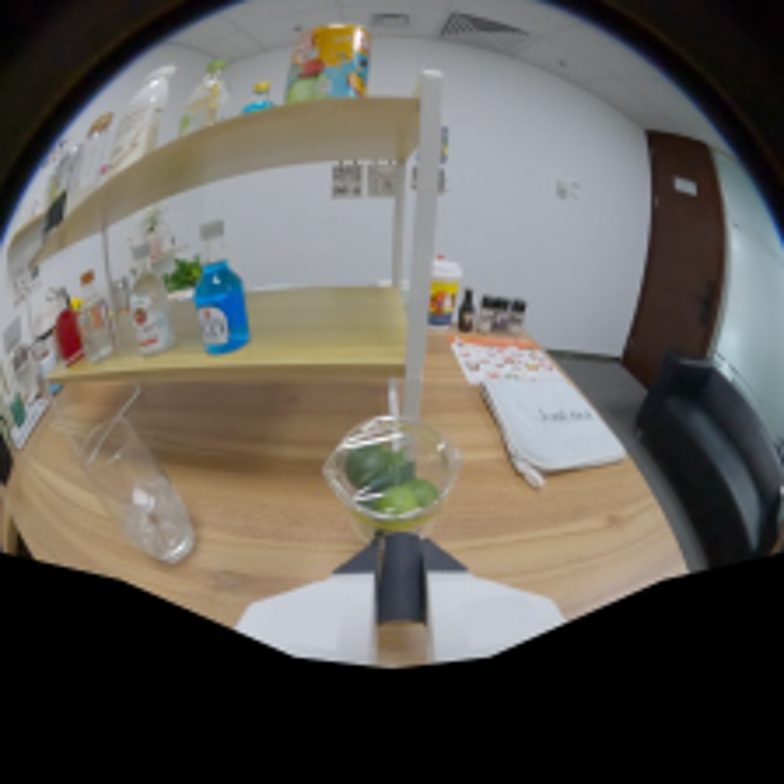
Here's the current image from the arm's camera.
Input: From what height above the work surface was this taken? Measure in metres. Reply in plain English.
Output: The lens's height over the work surface is 0.257 m.
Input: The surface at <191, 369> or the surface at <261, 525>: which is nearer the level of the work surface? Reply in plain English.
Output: Of the surface at <191, 369> and the surface at <261, 525>, the surface at <261, 525> is lower.
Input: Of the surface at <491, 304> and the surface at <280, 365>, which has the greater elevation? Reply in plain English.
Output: Of the surface at <491, 304> and the surface at <280, 365>, the surface at <280, 365> is higher.
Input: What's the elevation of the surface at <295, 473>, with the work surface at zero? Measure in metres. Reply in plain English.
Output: Relative to the work surface, the height of the surface at <295, 473> is 0.000 m.
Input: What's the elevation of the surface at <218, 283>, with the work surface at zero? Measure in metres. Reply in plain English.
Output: Relative to the work surface, the height of the surface at <218, 283> is 0.213 m.
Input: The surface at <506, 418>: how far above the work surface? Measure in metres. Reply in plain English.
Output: Relative to the work surface, the height of the surface at <506, 418> is 0.020 m.
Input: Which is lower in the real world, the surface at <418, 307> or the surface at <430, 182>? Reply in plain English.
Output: The one that's lower is the surface at <418, 307>.
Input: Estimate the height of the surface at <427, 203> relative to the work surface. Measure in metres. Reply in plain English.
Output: Measured up from the work surface, the surface at <427, 203> is at 0.260 m.
